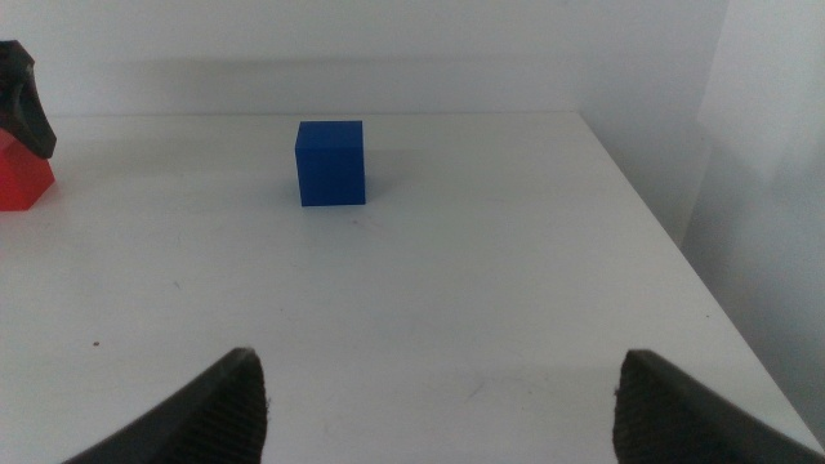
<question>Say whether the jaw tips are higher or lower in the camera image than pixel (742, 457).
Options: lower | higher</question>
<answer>higher</answer>
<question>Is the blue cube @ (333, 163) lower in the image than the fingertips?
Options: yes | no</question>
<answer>no</answer>
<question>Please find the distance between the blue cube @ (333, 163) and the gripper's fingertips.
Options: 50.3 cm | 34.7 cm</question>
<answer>34.7 cm</answer>
